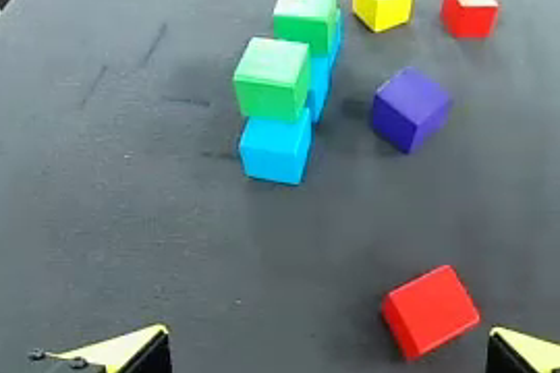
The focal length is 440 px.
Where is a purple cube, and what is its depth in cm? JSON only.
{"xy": [411, 104], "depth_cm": 22.7}
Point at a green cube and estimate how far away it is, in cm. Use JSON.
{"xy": [272, 77], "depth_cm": 19.8}
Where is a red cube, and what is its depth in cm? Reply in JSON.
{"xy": [424, 311], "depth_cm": 17.3}
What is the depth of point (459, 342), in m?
0.193
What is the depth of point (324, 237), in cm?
22.2
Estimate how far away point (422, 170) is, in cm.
24.2
